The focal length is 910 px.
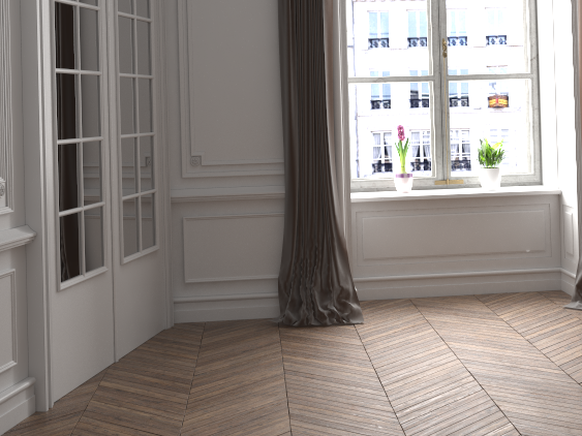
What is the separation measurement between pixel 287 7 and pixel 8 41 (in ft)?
6.72

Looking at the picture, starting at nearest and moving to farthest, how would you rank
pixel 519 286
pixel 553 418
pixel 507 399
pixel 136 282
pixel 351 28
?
1. pixel 553 418
2. pixel 507 399
3. pixel 136 282
4. pixel 519 286
5. pixel 351 28

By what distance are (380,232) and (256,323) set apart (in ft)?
3.55

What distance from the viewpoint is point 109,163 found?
486cm

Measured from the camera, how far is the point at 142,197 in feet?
17.4

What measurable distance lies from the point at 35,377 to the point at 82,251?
642mm

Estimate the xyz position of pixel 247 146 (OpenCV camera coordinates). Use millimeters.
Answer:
(-271, -449, 5738)

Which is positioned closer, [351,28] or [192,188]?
[192,188]

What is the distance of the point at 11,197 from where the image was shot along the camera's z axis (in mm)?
4019

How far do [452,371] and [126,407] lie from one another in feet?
5.02

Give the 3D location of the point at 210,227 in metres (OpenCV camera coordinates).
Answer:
(-0.50, 0.05, 5.78)

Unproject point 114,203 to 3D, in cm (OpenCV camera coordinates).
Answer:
(-92, -9, 490)

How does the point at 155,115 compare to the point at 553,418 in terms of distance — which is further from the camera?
the point at 155,115

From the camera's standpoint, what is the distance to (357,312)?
5625 millimetres

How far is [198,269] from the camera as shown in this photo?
5.80 metres

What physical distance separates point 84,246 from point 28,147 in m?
0.66

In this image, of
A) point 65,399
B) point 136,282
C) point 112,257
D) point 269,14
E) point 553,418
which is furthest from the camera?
point 269,14

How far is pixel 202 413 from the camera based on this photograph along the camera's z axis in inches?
162

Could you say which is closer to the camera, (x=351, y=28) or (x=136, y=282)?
(x=136, y=282)

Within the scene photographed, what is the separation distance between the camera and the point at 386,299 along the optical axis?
6225 mm

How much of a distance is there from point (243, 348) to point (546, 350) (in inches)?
63.6

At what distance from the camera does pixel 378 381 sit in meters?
4.42

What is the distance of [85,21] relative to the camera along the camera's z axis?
14.9ft
